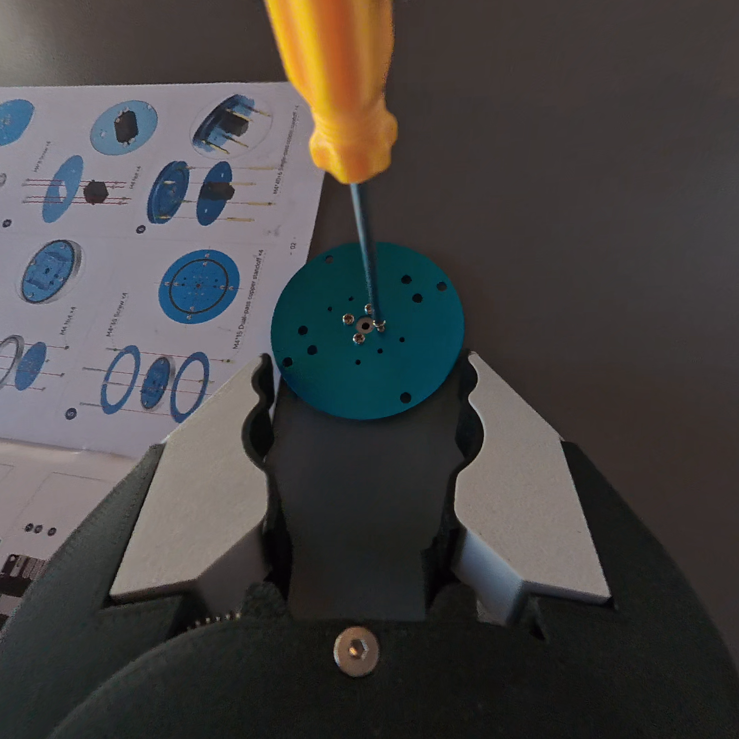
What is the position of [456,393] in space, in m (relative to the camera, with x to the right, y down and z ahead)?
(0.034, 0.010, 0.148)

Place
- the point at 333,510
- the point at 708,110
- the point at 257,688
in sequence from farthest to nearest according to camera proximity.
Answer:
1. the point at 708,110
2. the point at 333,510
3. the point at 257,688

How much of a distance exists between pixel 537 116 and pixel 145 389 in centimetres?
22.2

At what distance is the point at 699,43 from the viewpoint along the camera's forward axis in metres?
0.19

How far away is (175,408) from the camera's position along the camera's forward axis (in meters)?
0.16

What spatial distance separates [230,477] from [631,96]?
242 millimetres

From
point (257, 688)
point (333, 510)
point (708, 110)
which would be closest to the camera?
point (257, 688)

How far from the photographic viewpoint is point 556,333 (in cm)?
15.2

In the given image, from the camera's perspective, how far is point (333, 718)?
42 millimetres

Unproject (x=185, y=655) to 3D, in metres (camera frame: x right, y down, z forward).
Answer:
(-0.024, 0.038, 0.048)

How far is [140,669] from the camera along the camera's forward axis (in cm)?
4.6

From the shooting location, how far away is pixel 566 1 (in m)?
0.21

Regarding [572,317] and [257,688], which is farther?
[572,317]

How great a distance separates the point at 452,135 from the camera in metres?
0.19

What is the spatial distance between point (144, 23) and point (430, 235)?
0.797 feet

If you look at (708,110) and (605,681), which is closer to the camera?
(605,681)

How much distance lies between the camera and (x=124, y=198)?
202 millimetres

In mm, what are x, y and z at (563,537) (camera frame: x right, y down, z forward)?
(35, 31, 67)

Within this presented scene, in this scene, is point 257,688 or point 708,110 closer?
point 257,688

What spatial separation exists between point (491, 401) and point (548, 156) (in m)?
0.14

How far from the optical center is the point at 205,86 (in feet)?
0.73

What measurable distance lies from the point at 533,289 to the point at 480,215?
4.3cm

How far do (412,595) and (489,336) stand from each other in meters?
0.10
